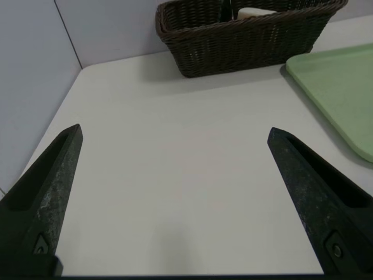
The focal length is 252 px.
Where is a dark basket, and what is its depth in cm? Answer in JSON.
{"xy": [238, 42], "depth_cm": 41.1}
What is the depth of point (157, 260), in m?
0.236
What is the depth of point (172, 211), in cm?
27.0
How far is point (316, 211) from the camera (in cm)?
8.4
